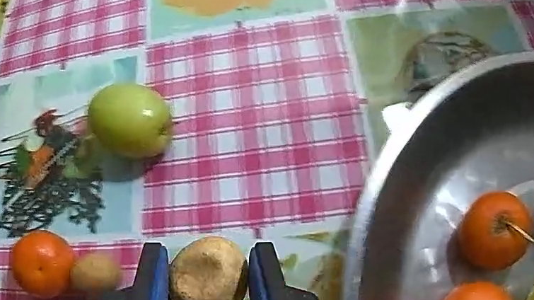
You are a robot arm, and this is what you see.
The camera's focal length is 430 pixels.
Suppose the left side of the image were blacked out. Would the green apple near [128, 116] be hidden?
Yes.
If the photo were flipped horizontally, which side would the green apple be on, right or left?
Right.
